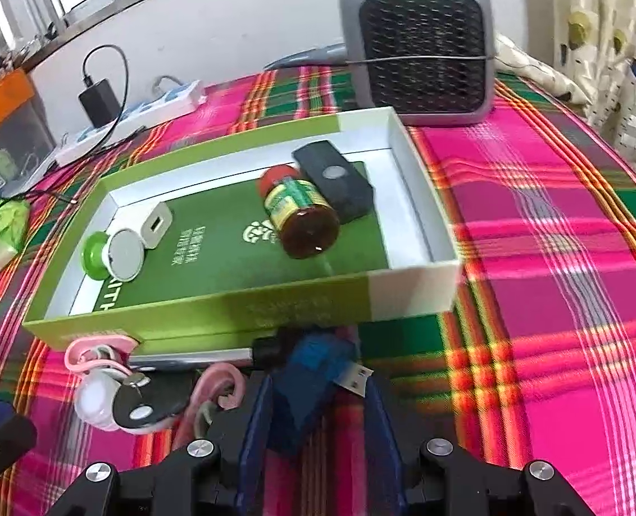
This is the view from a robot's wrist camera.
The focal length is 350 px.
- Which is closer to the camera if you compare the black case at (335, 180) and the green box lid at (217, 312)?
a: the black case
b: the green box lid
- b
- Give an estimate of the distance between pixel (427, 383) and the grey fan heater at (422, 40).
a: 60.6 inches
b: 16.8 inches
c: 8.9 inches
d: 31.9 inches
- c
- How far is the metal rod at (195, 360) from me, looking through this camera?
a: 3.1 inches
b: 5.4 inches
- b
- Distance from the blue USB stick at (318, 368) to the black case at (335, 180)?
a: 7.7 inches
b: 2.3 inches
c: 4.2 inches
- c
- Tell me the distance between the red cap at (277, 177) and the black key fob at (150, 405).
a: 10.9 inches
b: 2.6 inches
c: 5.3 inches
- c
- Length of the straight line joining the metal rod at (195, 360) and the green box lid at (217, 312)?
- 0.9 inches.
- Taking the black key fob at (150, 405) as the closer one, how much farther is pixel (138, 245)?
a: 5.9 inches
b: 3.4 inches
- b
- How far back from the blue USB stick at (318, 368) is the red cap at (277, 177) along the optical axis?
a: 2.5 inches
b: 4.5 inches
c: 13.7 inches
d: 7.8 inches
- a
